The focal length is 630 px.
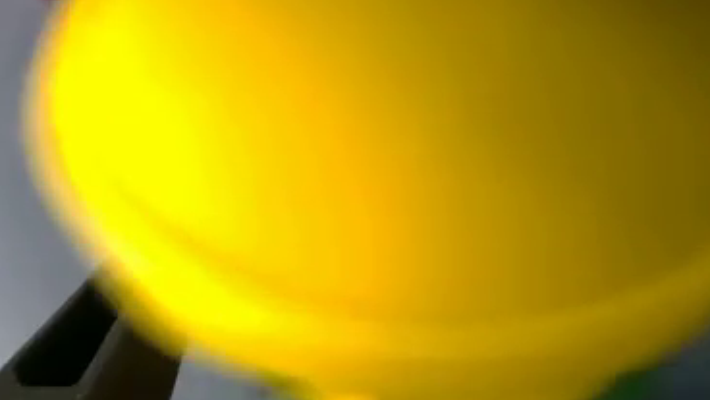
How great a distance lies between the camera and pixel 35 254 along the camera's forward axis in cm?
29.9

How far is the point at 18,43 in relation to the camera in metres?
0.396

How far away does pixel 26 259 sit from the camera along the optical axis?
29.7 centimetres

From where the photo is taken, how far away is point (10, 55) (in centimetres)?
39.1

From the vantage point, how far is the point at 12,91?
1.214 feet

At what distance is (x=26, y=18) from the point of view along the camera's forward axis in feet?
1.347
